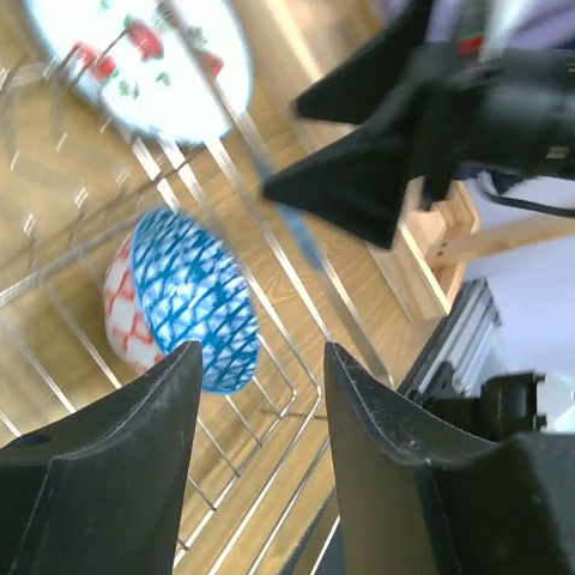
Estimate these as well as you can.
**Suppose the image is cut down the middle and the two halves trade places. Would the part of the dish rack at (24, 188) then sit in the right-hand half?
A: no B: yes**
B

**For the part of the plate at (147, 80) to be deleted by the crop, which half of the frame should be trimmed off, left or right?
A: right B: left**
B

